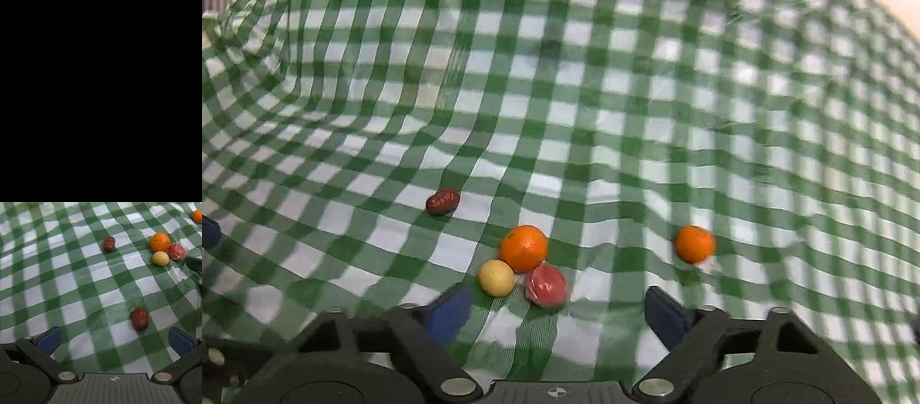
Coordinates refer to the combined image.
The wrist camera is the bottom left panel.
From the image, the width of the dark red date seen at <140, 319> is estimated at 27 millimetres.
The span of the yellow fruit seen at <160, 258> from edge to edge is 30 millimetres.
